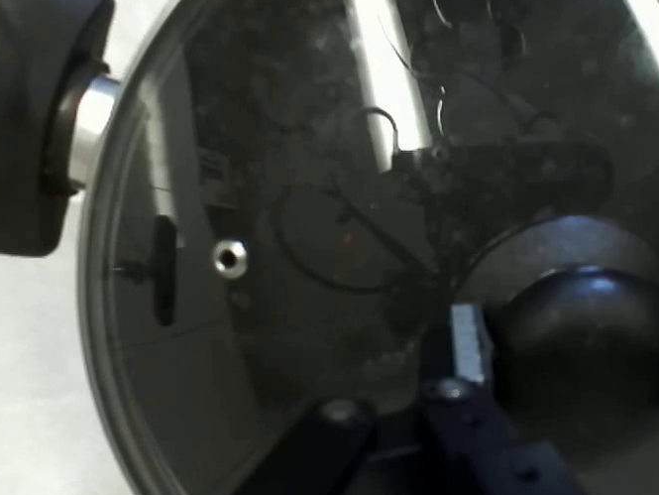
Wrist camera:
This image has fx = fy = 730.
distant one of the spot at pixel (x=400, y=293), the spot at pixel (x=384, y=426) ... spot at pixel (x=400, y=293)
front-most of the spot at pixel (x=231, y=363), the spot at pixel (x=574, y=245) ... spot at pixel (x=574, y=245)
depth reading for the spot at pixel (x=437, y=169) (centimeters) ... 19.8
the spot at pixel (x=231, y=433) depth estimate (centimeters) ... 21.8
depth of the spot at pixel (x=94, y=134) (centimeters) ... 22.1
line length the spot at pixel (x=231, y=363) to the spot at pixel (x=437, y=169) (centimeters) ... 8.1
